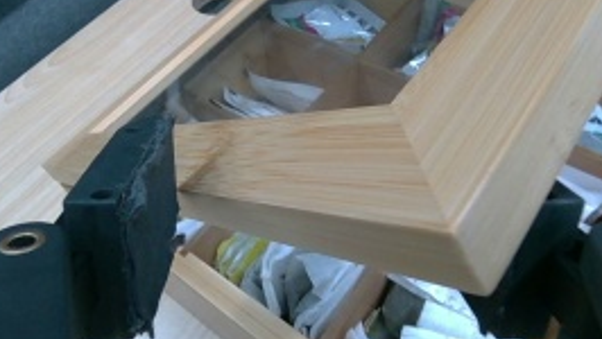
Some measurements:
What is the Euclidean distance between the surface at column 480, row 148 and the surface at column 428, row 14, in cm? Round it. 25 centimetres.
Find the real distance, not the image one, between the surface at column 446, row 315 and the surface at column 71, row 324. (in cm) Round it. 18 centimetres.
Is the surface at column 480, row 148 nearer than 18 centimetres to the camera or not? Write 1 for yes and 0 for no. 1
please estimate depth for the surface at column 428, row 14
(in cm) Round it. 30 centimetres.
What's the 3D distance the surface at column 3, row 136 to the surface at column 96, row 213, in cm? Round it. 34 centimetres.
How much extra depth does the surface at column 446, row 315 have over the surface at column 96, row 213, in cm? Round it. 13 centimetres.
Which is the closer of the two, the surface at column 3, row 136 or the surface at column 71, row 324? The surface at column 71, row 324.
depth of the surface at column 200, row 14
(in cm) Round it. 42 centimetres.
